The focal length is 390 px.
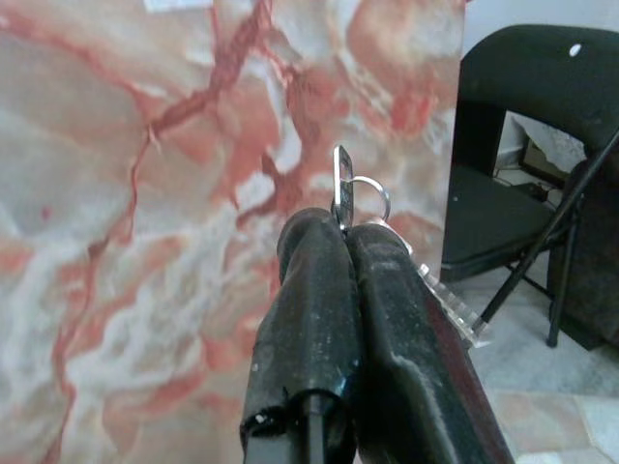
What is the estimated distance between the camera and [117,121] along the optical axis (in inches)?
8.28

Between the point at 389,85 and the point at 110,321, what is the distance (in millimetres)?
251

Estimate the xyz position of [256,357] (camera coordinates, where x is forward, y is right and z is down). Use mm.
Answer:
(60, -8, 21)

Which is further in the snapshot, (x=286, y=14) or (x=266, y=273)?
(x=266, y=273)

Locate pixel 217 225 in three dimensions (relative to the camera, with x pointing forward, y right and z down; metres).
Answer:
(0.266, -0.060, 0.002)

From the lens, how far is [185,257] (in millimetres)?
265

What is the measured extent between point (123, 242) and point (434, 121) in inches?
9.67

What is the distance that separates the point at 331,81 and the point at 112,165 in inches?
5.67

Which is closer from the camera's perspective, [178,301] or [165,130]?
[165,130]

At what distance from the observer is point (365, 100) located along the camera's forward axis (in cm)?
27.5

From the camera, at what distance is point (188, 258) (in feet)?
0.876

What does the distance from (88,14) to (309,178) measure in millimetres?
157

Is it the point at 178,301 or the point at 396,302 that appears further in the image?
the point at 178,301

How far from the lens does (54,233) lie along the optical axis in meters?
0.222

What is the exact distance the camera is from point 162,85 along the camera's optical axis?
212 mm

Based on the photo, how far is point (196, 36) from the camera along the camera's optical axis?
20.9cm

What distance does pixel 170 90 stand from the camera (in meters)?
0.215
